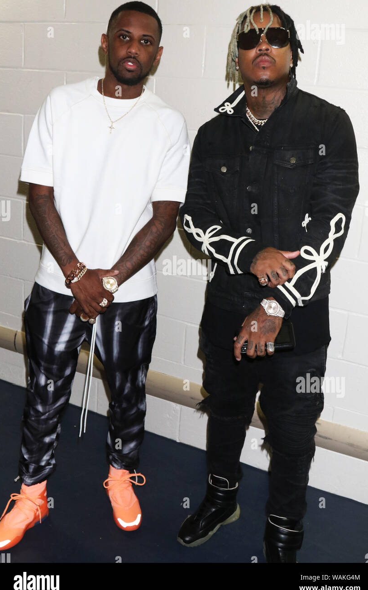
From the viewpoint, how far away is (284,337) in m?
1.86

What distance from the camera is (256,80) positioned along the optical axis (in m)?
1.86

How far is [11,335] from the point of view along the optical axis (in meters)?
3.34

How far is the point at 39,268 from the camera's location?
7.13 feet

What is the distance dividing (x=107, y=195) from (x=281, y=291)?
71 cm

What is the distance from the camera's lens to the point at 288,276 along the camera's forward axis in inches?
70.9

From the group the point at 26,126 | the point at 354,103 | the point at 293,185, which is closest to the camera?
the point at 293,185

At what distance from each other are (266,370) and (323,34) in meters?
1.34

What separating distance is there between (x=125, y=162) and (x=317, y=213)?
2.32ft

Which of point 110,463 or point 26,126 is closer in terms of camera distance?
point 110,463

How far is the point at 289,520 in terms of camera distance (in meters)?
2.08

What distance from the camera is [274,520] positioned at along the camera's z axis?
2.10 m

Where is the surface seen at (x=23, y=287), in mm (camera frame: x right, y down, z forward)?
(-920, -40, 3266)

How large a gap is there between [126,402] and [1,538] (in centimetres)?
68

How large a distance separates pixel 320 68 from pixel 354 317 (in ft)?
3.43

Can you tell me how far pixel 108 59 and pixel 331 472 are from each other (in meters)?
2.02

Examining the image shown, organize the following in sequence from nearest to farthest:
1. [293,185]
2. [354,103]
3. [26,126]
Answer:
1. [293,185]
2. [354,103]
3. [26,126]

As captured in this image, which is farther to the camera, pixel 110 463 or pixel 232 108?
pixel 110 463

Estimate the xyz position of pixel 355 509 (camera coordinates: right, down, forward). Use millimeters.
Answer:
(764, 956, 2533)

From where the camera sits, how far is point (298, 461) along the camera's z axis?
6.66 feet

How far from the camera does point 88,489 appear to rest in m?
2.53

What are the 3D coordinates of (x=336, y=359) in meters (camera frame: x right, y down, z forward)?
(0.68, 0.28, 2.53)

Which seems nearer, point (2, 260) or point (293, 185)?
point (293, 185)
